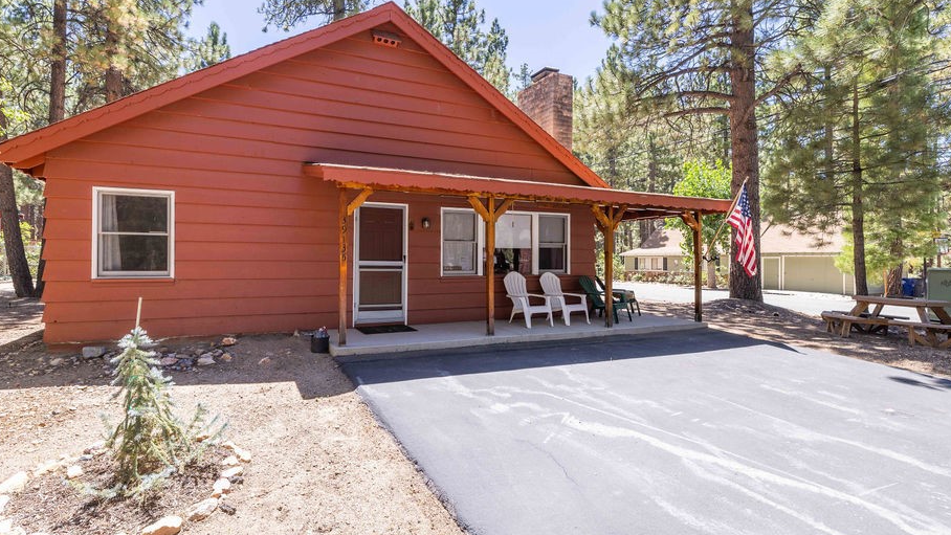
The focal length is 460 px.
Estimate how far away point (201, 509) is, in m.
2.40
